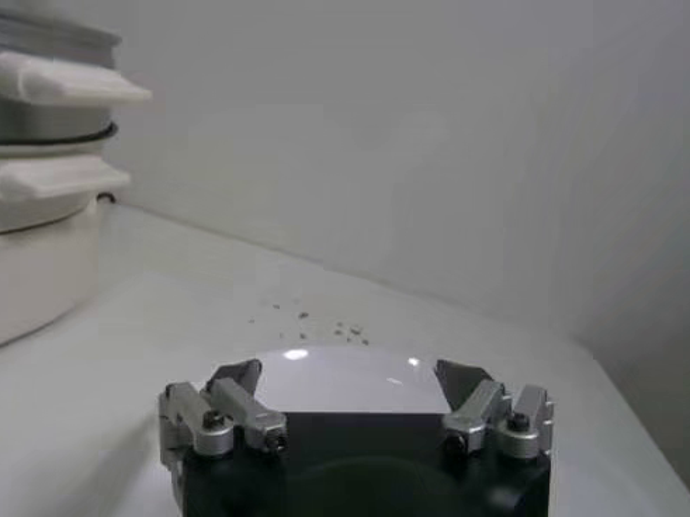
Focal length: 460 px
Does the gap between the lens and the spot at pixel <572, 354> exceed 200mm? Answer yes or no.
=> Yes
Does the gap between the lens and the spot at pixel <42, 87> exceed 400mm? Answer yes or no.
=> No
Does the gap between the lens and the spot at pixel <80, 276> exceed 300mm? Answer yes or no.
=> Yes
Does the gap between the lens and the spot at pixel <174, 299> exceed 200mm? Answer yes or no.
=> Yes
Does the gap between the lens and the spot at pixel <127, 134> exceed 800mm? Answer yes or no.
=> No
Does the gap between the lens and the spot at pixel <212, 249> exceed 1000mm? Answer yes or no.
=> No
